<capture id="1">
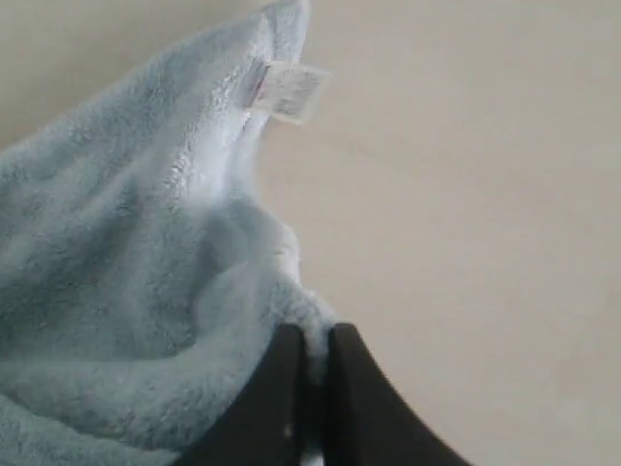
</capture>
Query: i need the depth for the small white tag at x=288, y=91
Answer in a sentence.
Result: Along the camera's viewing axis, the small white tag at x=288, y=91 is 13.0 inches out.
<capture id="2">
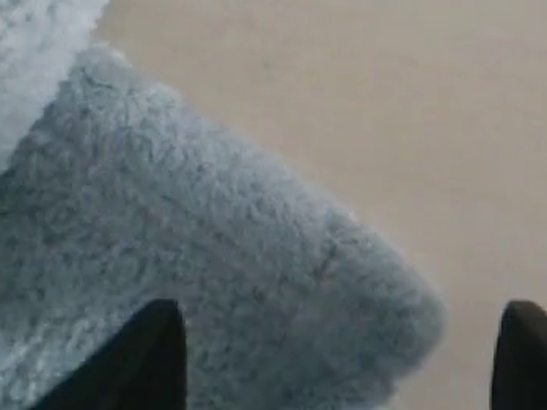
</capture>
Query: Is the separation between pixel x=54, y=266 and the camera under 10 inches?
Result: Yes.
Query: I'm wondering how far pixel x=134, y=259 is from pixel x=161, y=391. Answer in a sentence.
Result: In the real scene, pixel x=161, y=391 and pixel x=134, y=259 are separated by 1.5 inches, point to point.
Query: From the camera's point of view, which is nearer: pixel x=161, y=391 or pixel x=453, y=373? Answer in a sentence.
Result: Of pixel x=161, y=391 and pixel x=453, y=373, the lower depth value goes to pixel x=161, y=391.
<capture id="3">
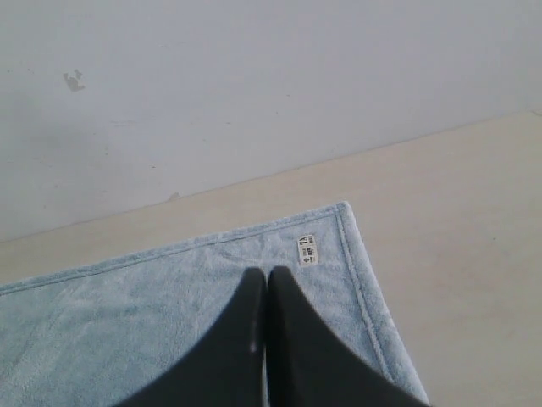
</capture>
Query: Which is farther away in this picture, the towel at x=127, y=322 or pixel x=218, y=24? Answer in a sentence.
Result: For the towel at x=127, y=322 versus pixel x=218, y=24, the deeper object is pixel x=218, y=24.
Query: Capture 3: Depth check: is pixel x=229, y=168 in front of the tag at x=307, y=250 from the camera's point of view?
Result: No.
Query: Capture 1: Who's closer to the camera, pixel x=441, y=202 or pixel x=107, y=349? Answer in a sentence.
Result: Of pixel x=441, y=202 and pixel x=107, y=349, nearest the camera position is pixel x=107, y=349.
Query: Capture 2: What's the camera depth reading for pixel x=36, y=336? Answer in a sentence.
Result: The distance between the lens and pixel x=36, y=336 is 5.7 inches.
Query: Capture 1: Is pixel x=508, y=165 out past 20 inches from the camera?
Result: No.
